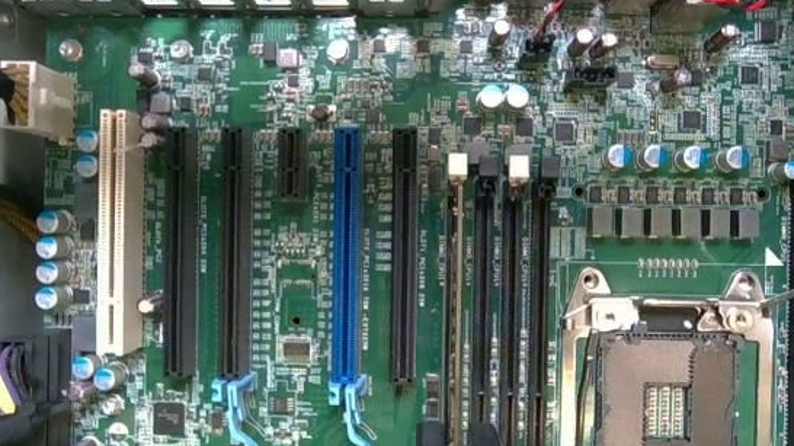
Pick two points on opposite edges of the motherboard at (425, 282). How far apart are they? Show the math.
Real size ~ 27.2 cm
Endpoints: (45, 286), (788, 279)
Size in the image = sqrt((788 - 45)**2 + (286 - 279)**2) = 743 px
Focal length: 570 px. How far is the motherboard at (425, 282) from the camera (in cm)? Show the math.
Distance = focal length * real size / size in the image = 570 * 27.2 / 743 = 20.9 cm
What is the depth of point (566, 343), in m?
0.208
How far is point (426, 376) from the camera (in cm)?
21.0
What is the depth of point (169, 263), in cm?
20.5
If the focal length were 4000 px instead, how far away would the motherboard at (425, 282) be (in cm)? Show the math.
Distance = focal length * real size / size in the image = 4000 * 27.2 / 743 = 146.4 cm
